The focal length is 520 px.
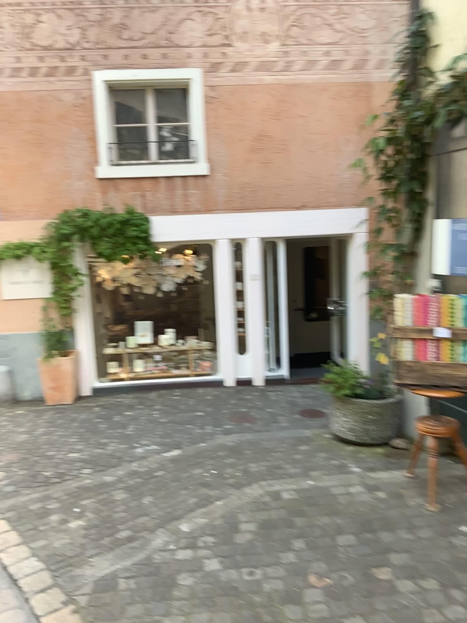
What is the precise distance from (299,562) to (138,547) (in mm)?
881

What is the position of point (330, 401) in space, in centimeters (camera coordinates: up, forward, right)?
(-83, 472, 87)

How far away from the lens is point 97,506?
11.4ft

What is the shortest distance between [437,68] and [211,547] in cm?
384

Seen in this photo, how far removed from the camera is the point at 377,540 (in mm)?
2723

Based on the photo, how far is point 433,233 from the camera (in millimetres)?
4223

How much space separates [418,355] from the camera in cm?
304

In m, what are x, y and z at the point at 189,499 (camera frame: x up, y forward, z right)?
(-1.25, 3.45, -0.30)

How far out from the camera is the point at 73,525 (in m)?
3.20

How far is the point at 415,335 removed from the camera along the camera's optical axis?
3051 mm

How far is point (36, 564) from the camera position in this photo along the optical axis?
277cm

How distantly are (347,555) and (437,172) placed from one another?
9.72 ft

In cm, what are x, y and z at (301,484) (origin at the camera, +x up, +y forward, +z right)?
(-117, 347, 45)

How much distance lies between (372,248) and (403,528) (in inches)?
110

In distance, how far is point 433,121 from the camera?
4117 millimetres

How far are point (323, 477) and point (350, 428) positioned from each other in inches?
39.6

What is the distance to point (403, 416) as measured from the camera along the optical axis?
4.42 meters
